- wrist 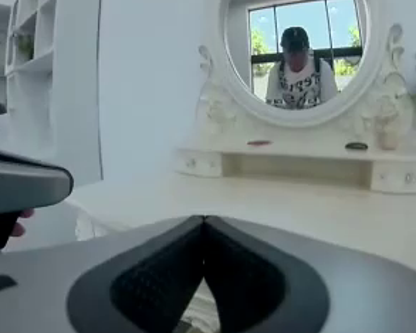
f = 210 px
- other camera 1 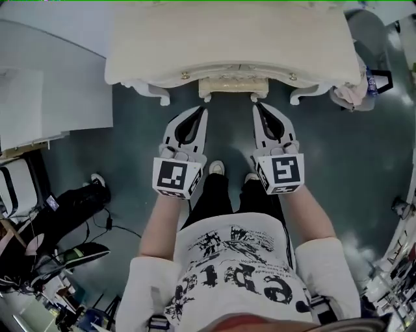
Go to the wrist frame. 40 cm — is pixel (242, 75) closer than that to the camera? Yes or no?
No
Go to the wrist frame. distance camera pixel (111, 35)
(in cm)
About 87.2 cm
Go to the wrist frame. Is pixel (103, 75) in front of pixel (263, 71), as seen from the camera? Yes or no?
No
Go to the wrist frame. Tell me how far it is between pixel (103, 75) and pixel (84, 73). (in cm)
About 10.1 cm
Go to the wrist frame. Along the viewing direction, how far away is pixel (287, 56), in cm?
About 56.7 cm
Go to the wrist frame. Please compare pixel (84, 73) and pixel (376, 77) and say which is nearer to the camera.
Pixel (376, 77)
